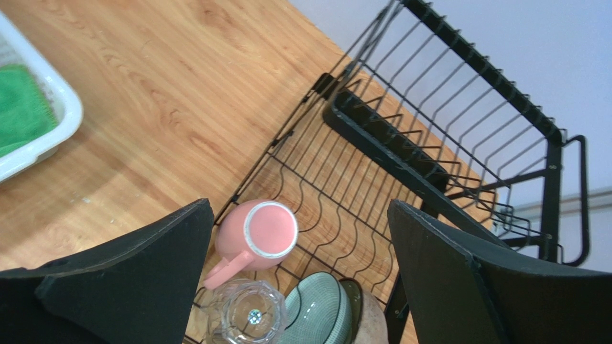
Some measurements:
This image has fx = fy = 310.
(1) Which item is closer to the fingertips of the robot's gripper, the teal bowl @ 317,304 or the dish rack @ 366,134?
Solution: the dish rack
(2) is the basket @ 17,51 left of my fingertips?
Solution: yes
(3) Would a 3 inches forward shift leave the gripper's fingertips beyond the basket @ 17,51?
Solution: no
